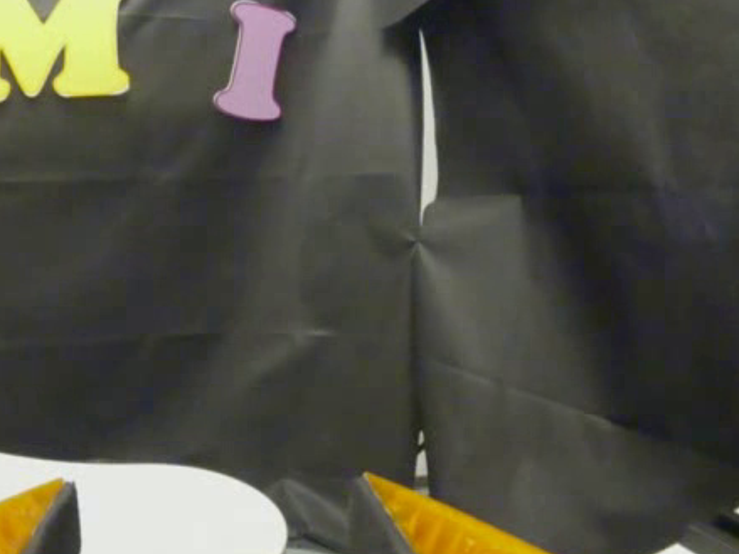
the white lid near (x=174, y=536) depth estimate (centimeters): 50.5
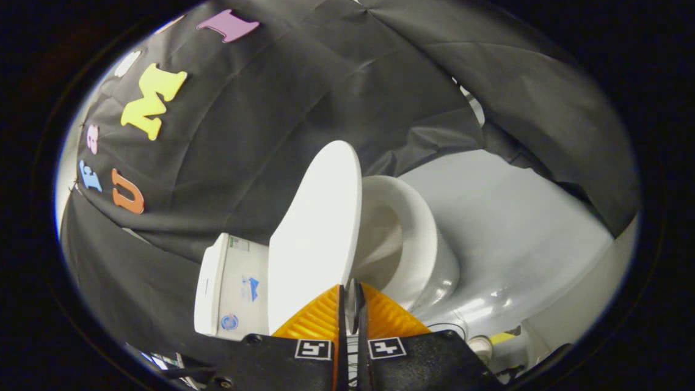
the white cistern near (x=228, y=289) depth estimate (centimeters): 38.0
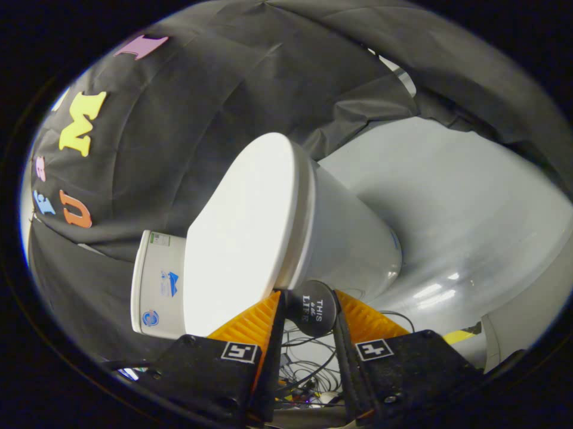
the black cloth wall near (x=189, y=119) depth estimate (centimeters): 65.1
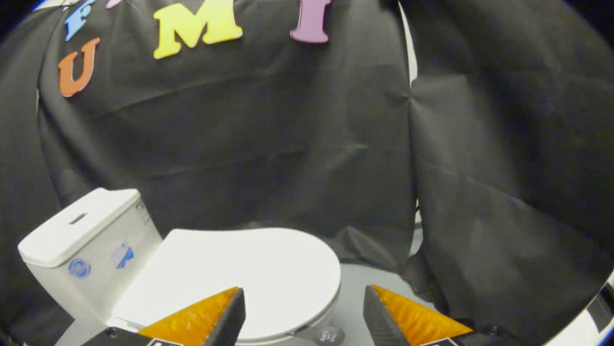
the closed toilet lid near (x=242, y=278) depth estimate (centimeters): 39.4
